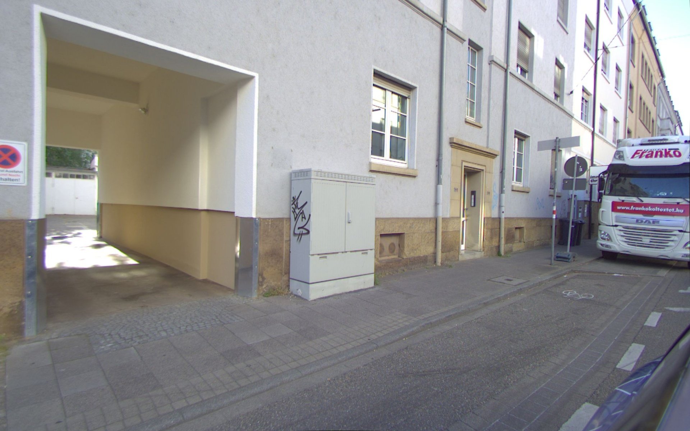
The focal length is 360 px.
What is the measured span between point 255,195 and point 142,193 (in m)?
5.18

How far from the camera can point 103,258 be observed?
7975mm

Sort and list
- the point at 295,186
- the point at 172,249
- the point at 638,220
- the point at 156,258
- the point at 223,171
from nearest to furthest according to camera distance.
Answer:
the point at 295,186
the point at 223,171
the point at 172,249
the point at 156,258
the point at 638,220

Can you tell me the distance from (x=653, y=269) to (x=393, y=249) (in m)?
7.33

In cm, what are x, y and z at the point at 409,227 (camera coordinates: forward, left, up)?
(761, -148, -34)

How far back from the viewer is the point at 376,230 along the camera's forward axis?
6868 mm

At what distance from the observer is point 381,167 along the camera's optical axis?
22.5 feet

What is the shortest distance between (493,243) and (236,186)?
8.07 metres

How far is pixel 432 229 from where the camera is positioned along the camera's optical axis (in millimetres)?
8201

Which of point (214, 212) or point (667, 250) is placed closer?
point (214, 212)

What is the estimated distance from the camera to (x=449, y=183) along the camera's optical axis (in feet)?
28.5

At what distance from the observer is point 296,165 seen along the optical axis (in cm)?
559

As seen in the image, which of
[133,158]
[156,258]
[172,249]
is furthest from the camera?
[133,158]

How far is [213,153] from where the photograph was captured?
6.11 meters

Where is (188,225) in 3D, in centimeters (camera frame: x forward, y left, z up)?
(678, 289, -26)

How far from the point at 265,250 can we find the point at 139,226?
5.75m

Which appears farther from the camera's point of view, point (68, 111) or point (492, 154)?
point (68, 111)

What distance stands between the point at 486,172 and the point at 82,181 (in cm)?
2608

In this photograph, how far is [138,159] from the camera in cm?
905

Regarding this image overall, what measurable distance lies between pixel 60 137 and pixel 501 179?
46.3 ft

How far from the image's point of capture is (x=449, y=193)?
8709mm

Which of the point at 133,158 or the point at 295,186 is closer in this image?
the point at 295,186

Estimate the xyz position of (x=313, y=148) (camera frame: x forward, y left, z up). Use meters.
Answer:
(5.81, 0.44, 0.99)
